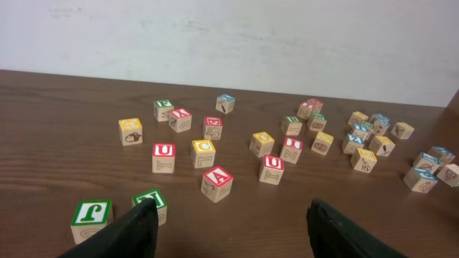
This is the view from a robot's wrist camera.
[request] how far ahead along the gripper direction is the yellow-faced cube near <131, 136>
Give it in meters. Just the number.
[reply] 0.247
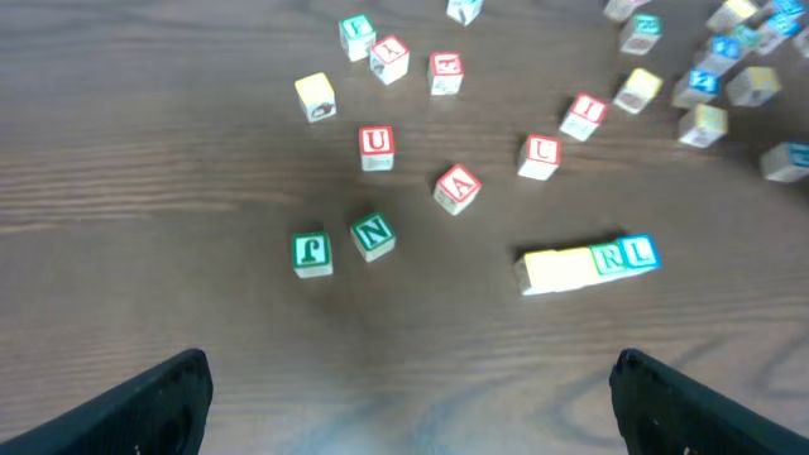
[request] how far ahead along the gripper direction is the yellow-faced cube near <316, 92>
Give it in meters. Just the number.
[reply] 0.344
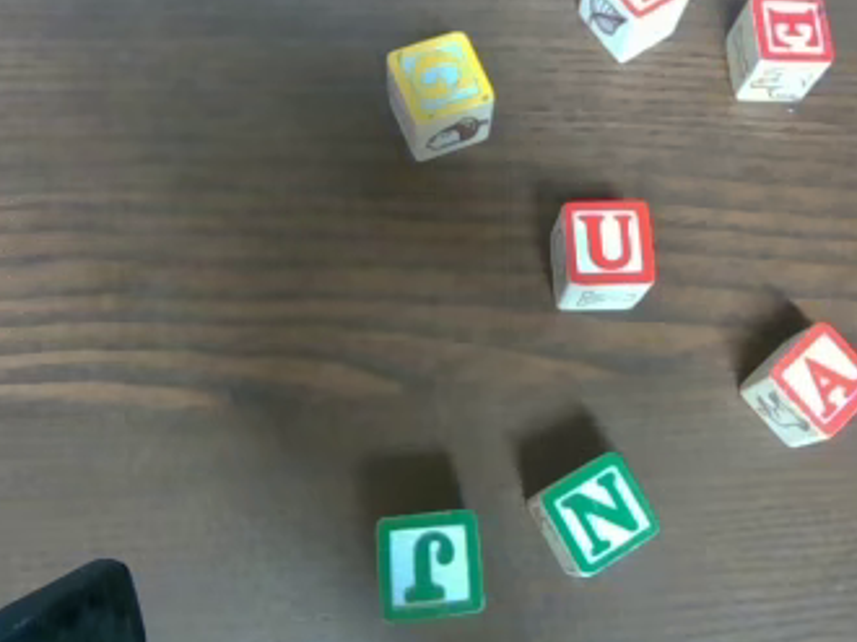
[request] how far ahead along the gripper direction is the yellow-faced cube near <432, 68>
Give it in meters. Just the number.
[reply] 0.233
